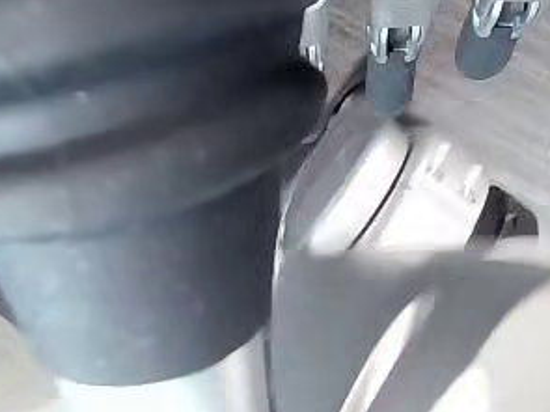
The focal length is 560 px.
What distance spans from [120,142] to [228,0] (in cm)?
1.6

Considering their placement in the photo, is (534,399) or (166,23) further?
(534,399)

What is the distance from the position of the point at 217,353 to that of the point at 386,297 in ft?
0.16

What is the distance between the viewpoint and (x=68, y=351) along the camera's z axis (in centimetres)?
6.6

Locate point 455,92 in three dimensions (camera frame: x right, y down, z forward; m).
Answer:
(0.183, -0.115, 0.612)

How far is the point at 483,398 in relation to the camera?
8.6 centimetres

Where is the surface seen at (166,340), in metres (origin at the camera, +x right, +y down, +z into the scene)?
(-0.013, 0.016, 0.065)

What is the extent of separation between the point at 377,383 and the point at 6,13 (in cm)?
8.4

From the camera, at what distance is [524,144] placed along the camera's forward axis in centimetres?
61.3

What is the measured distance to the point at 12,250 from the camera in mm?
60

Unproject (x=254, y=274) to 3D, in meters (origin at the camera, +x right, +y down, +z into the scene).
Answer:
(-0.003, 0.009, 0.070)

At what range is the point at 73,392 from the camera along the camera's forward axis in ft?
0.23

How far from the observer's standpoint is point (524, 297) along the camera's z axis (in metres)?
0.09

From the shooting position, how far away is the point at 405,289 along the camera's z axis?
0.11 m

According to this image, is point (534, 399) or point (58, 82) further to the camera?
point (534, 399)

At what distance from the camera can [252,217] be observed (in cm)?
6.7

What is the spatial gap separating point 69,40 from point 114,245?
0.02m

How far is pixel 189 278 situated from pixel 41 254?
0.054ft

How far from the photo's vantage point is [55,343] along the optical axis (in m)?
0.07
